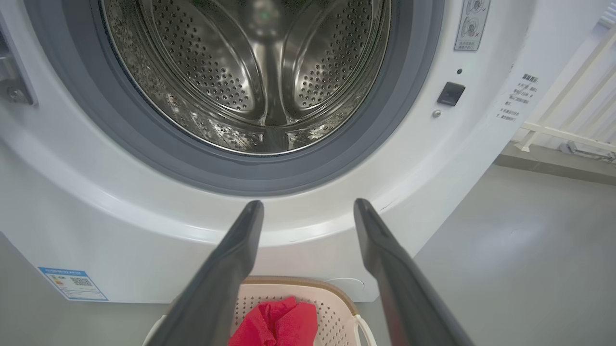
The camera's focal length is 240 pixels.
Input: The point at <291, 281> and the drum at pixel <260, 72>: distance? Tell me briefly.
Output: approx 439 millimetres
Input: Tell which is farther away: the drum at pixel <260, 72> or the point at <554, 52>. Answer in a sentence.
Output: That would be the drum at pixel <260, 72>.
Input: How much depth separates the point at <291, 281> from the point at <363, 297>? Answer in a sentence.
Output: The point at <363, 297> is 101 millimetres farther back.
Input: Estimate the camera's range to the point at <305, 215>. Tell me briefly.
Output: 325 millimetres from the camera.
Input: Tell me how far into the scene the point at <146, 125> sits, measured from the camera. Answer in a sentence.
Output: It's about 250 millimetres away.
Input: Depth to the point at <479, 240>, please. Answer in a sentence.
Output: Its depth is about 761 millimetres.
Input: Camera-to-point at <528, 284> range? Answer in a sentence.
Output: The depth is 648 millimetres.
